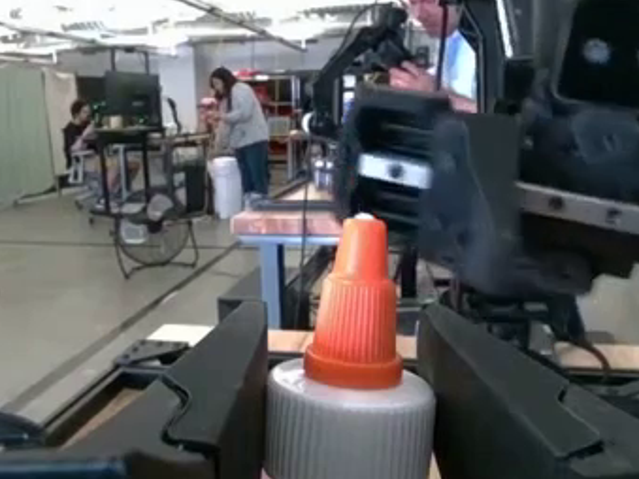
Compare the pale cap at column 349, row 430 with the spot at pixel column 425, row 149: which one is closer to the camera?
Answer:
pale cap at column 349, row 430
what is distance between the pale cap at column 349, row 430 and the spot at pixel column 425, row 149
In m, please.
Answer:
0.18
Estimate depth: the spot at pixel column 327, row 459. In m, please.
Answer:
0.08
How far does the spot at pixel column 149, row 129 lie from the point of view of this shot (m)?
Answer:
5.36
